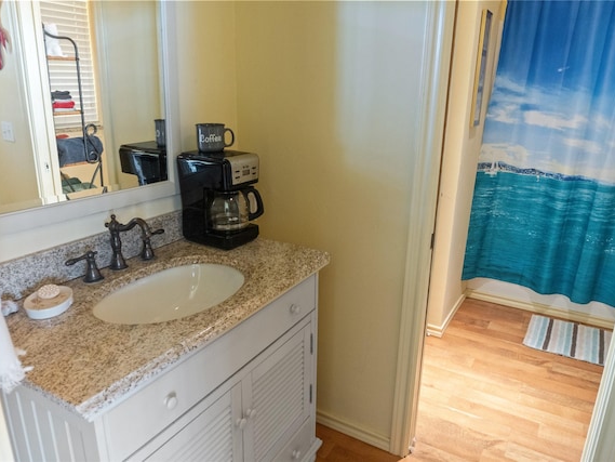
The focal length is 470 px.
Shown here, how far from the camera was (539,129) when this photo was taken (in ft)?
9.37

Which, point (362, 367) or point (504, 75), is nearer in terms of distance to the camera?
point (362, 367)

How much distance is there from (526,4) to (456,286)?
177 cm

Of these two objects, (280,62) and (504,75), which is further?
(504,75)

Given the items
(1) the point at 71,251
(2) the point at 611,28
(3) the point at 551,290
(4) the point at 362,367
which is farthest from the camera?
(3) the point at 551,290

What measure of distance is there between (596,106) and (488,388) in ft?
5.64

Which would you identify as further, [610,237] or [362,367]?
[610,237]

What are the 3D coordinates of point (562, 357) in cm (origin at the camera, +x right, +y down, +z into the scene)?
(149, 74, 271)

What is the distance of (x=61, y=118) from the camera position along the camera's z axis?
50.8 inches

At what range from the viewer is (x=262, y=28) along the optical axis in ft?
5.79

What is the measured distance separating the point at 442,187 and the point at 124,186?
1.81 m

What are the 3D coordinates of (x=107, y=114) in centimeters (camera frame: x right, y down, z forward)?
(-61, -36, 142)

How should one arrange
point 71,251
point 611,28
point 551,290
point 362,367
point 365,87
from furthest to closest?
point 551,290 > point 611,28 > point 362,367 > point 365,87 > point 71,251

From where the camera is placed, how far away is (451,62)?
1.55m

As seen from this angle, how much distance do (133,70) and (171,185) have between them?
1.30 ft

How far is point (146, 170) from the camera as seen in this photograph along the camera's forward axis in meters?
1.58

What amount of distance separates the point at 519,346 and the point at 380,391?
52.1 inches

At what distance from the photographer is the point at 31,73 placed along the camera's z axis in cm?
120

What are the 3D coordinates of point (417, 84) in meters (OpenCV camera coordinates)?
(0.36, -0.48, 1.53)

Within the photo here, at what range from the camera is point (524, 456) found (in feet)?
6.43

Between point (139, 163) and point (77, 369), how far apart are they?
804 millimetres

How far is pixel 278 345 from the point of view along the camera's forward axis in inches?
57.5

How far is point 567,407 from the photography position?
2278mm
